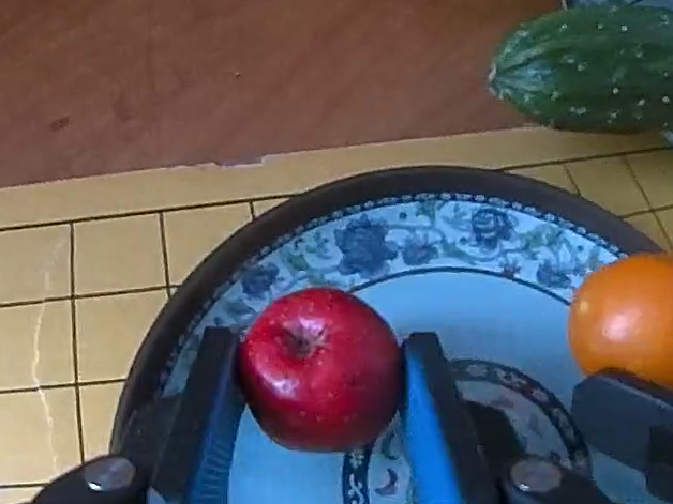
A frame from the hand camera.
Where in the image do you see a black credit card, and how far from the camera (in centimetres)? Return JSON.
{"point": null, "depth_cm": null}
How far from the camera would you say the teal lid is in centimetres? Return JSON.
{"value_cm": null}
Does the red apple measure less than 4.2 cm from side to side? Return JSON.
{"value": true}
